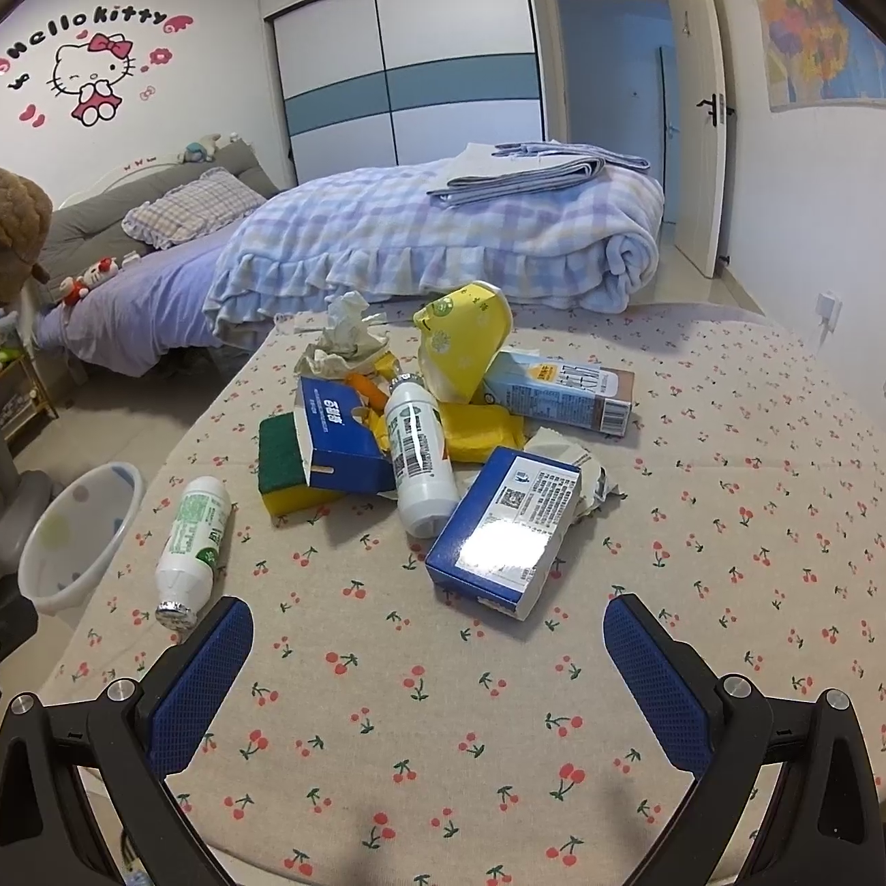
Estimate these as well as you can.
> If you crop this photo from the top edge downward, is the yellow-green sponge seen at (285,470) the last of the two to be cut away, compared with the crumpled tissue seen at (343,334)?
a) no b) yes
b)
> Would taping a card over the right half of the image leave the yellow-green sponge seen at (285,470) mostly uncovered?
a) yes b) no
a)
